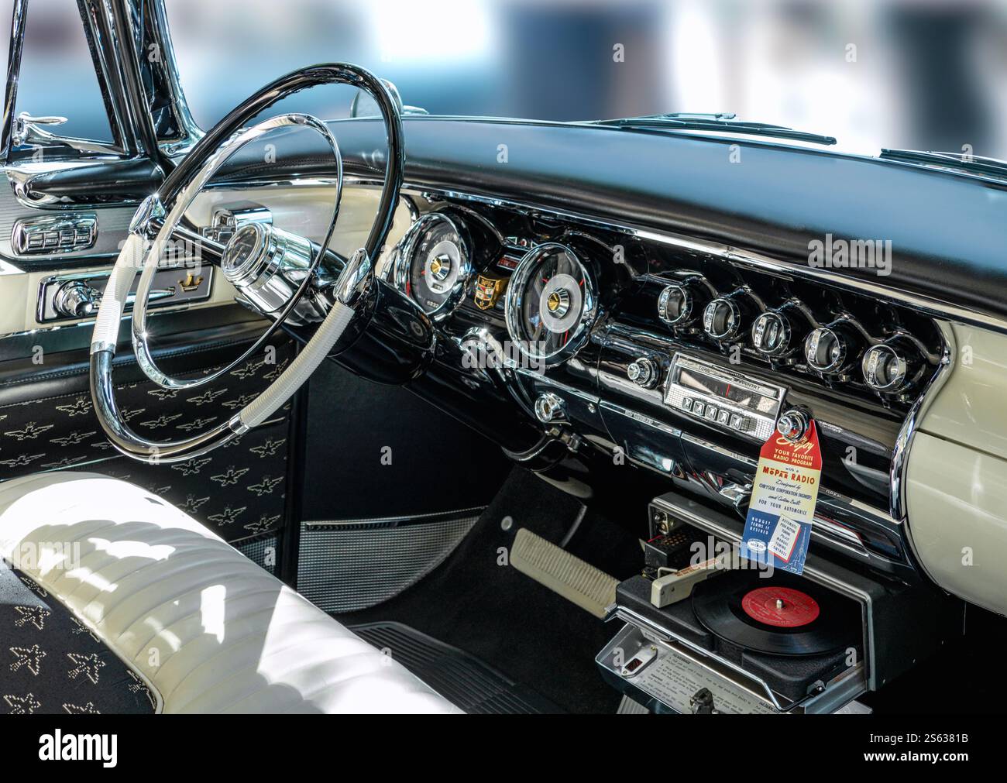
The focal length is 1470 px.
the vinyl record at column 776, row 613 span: 0.18 meters
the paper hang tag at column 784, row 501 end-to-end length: 0.14 meters
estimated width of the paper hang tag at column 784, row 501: 0.06 meters
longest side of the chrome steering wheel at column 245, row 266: 0.46 meters
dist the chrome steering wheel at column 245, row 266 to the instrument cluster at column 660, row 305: 0.43 meters
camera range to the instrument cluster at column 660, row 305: 1.50 meters
